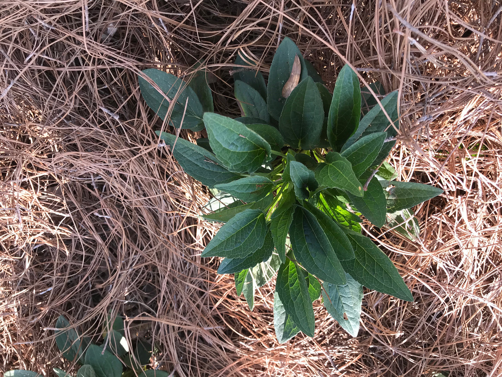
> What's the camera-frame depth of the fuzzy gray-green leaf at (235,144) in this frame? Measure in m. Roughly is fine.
~0.28 m
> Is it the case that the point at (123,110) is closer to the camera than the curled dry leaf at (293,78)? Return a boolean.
false
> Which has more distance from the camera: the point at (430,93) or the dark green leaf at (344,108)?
the point at (430,93)
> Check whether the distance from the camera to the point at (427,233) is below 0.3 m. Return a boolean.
false
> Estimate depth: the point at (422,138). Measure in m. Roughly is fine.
~0.40 m
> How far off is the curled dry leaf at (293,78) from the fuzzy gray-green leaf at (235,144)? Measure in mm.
~113 mm
